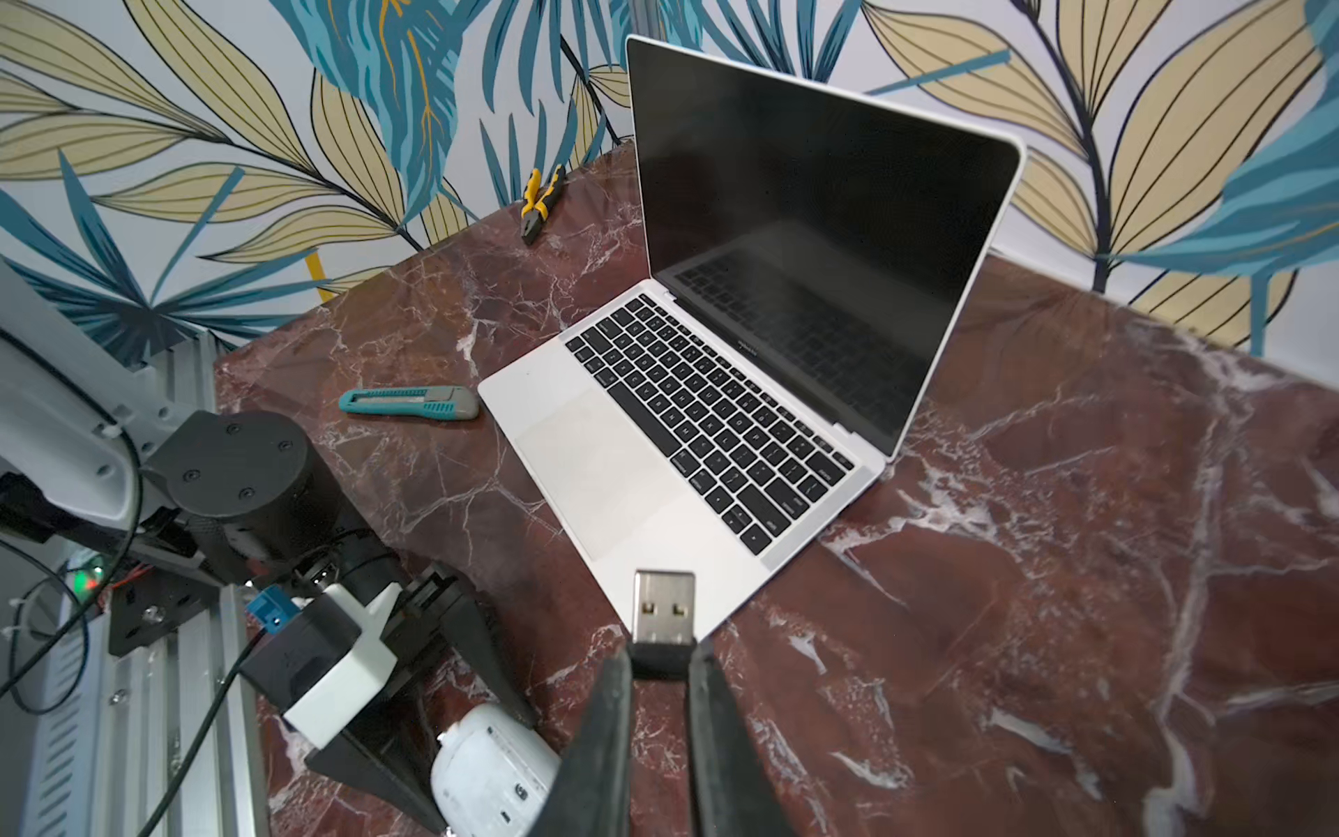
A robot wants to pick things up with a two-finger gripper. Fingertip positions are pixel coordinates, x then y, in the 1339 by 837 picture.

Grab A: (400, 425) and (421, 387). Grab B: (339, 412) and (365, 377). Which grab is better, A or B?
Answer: A

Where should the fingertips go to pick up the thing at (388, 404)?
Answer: [[407, 435], [426, 382]]

